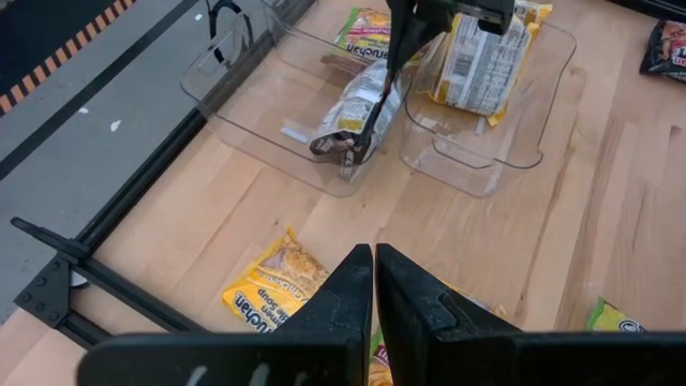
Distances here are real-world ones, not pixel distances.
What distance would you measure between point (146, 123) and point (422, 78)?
4.719 feet

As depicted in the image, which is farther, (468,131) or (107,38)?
(107,38)

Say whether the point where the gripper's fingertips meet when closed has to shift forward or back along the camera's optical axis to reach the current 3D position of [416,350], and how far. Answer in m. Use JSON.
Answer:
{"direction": "back", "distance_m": 0.044}

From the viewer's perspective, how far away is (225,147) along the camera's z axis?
495mm

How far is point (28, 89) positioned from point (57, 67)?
17.5cm

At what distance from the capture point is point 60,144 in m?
1.487

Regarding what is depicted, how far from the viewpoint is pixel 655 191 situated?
1.625ft

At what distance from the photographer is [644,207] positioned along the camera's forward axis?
0.483 meters

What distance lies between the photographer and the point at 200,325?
39.7cm

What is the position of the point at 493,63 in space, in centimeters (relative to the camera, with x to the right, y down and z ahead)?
(20.3, -18.2, 47.4)

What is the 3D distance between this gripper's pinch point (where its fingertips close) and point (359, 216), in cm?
35.1

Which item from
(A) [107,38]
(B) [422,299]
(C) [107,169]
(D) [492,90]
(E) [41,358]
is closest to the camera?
(B) [422,299]

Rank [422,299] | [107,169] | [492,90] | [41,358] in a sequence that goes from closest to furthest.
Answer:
[422,299] < [41,358] < [492,90] < [107,169]

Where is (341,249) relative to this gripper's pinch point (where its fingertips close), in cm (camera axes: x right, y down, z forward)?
(-1.6, 4.8, 33.1)

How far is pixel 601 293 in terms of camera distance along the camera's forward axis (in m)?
0.431

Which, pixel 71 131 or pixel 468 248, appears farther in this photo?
pixel 71 131

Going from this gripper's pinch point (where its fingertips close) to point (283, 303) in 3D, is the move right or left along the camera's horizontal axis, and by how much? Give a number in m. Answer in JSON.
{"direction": "left", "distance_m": 0.078}

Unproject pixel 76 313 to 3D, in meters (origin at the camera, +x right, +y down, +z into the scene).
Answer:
(-0.300, 0.131, 0.383)

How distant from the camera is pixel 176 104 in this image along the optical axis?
1.580 metres

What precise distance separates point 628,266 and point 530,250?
0.130 m

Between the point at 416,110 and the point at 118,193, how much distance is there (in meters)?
0.430

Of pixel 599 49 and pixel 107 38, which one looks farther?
pixel 107 38

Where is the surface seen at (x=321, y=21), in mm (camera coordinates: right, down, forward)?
(-43, -304, 603)

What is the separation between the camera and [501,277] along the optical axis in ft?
1.424

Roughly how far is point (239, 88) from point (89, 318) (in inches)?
14.29

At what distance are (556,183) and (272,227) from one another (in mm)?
403

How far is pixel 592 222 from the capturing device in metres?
0.470
